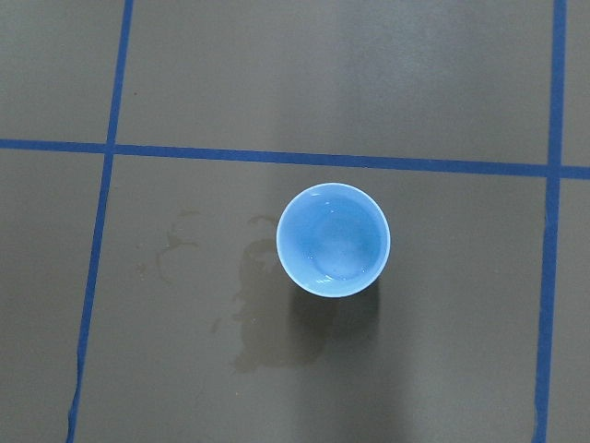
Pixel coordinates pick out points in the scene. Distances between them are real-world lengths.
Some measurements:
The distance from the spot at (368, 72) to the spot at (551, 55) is 147 mm.
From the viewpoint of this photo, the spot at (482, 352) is 337 mm away.
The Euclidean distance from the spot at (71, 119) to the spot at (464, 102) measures 376 mm.
